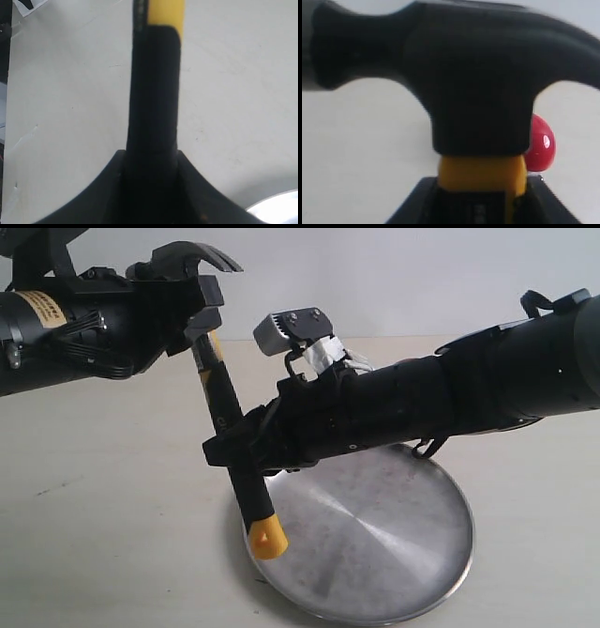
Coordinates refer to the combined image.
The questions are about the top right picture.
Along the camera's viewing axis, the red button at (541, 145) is 47 cm out.
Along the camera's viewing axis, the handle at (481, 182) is 10 cm out.
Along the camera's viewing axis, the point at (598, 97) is 76 cm out.
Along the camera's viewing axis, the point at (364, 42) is 9 cm out.
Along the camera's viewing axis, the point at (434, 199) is 10 cm out.
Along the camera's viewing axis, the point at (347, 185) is 39 cm out.
